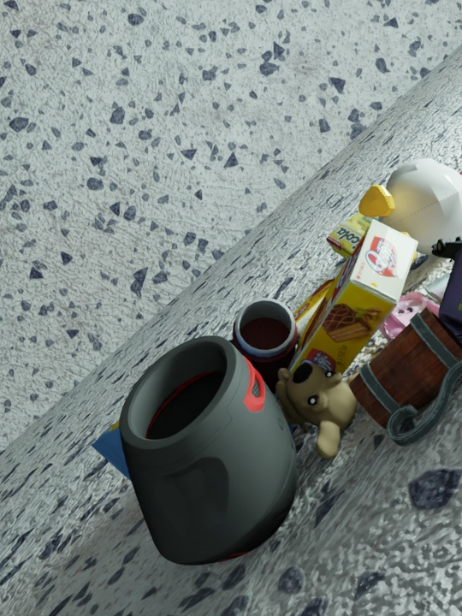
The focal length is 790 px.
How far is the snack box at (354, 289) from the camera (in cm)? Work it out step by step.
Edges: (401, 232), (321, 369)
Physical size across the line of sight ≈ 19.5 cm
Size in pixels = √((401 − 321)² + (369 − 232)²) = 159 px
Distance = focal length × physical size / size in pixels = 790 × 19.5 / 159 = 96.9 cm
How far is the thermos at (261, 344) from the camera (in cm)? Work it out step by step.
Edges: (241, 309), (288, 365)
Physical size across the line of sight ≈ 10.1 cm
Size in pixels = √((288 − 241)² + (365 − 309)²) = 73 px
Distance = focal length × physical size / size in pixels = 790 × 10.1 / 73 = 109.3 cm
